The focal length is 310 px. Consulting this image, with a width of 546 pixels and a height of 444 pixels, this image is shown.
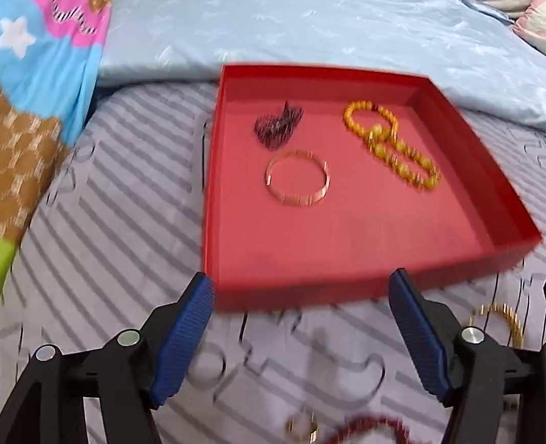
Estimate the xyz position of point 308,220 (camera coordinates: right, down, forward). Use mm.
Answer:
(28, -1, 241)

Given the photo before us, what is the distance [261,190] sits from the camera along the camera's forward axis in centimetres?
25.6

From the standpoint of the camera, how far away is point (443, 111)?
11.39 inches

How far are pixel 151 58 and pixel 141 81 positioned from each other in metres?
0.032

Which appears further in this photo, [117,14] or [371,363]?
[117,14]

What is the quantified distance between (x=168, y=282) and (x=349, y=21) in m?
0.483

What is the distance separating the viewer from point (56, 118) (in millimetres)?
269

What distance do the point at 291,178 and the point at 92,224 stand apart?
6.81 inches

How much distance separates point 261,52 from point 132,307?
300 mm

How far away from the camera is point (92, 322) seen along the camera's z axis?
0.596 ft

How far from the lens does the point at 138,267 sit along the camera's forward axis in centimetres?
20.9

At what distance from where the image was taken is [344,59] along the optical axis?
344 mm

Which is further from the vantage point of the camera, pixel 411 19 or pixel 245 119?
pixel 411 19

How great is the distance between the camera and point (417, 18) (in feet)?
1.707

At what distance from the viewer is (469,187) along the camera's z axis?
0.259 metres

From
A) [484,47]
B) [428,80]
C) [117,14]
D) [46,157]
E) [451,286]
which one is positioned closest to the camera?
[451,286]

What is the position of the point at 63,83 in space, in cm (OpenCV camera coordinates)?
(-25.9, -15.8, 29.1)

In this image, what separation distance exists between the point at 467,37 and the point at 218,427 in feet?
2.532

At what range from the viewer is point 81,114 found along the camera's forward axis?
307 mm

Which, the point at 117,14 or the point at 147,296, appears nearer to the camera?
the point at 147,296

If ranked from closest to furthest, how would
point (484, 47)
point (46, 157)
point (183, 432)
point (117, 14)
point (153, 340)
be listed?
point (153, 340) → point (183, 432) → point (46, 157) → point (117, 14) → point (484, 47)

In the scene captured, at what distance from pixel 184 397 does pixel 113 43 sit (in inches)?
16.70

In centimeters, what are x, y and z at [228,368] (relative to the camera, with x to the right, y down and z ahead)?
(-2.8, 8.9, 17.5)
